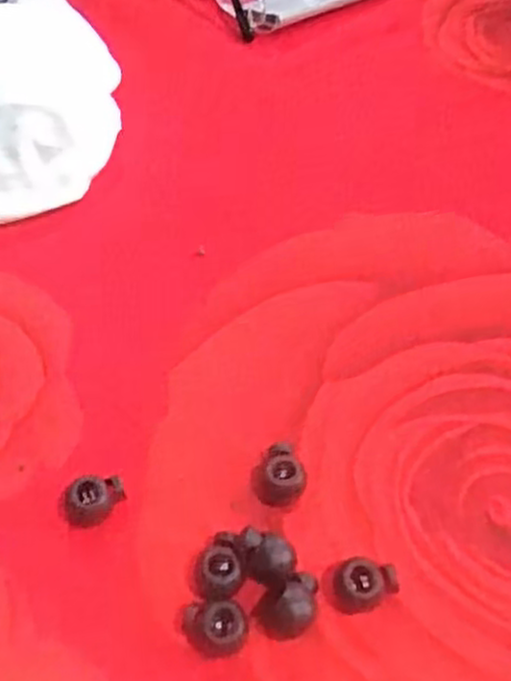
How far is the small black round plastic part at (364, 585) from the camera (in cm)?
23.6
